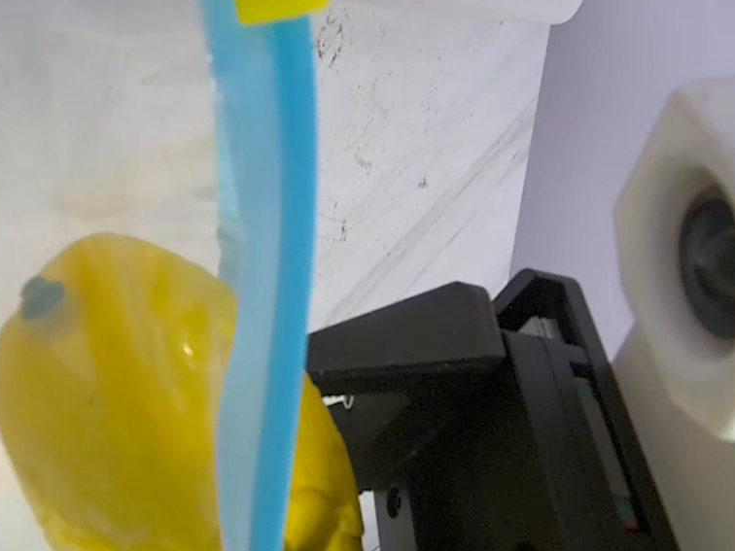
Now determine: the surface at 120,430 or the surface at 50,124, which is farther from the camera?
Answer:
The surface at 50,124.
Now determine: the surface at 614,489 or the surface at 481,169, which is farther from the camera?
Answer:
The surface at 481,169.
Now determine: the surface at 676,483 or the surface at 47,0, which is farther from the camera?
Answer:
The surface at 47,0.
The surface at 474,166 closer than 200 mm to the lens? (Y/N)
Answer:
N.
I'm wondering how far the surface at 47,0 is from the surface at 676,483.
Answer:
241 mm.
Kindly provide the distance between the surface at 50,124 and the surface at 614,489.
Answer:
222 mm.
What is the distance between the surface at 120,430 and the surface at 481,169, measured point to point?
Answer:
495 mm.
